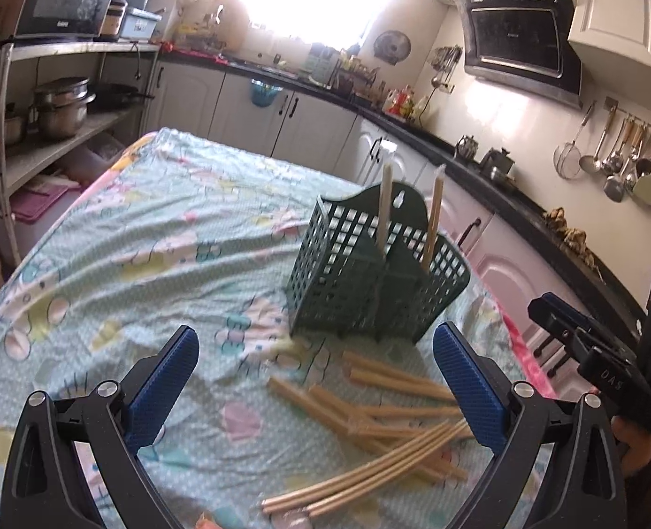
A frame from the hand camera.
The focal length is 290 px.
Question: farther from camera: the light blue cartoon-print cloth seen at (148,253) or the point at (425,129)?
Answer: The point at (425,129).

Question: Which is farther away in this picture, the point at (447,79) or the point at (205,379)?
Answer: The point at (447,79).

